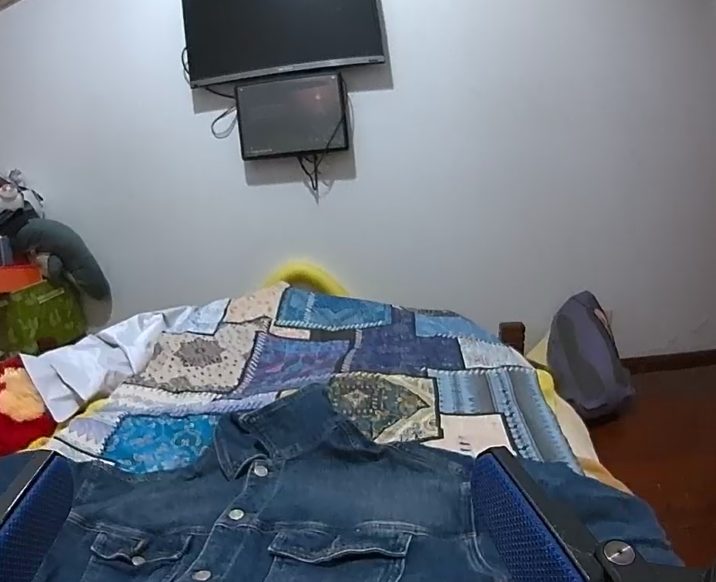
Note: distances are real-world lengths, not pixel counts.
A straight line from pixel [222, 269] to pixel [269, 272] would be 20 cm long.
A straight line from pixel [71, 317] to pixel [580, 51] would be 242 cm long.
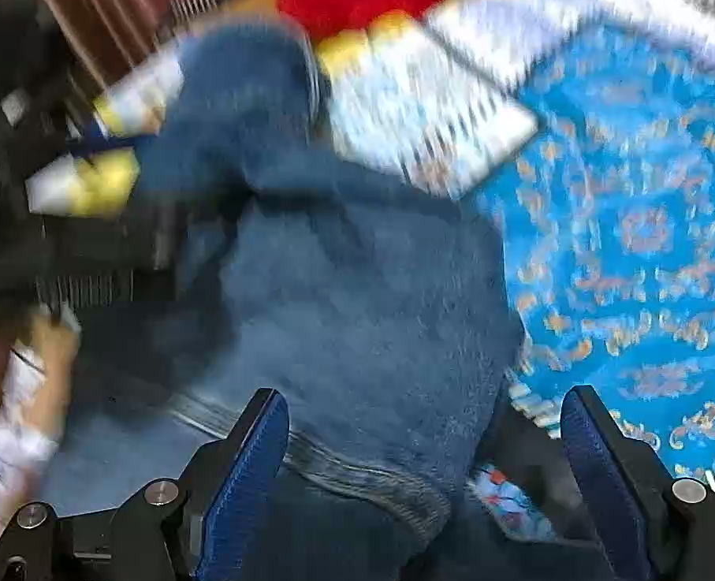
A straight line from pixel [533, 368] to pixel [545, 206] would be 10 cm long.
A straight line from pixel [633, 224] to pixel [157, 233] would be 24 cm long.
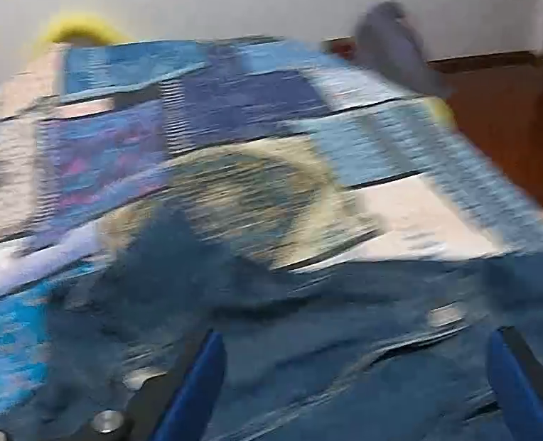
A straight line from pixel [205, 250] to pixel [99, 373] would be 14 cm long.
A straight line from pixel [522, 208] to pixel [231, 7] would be 132 cm long.
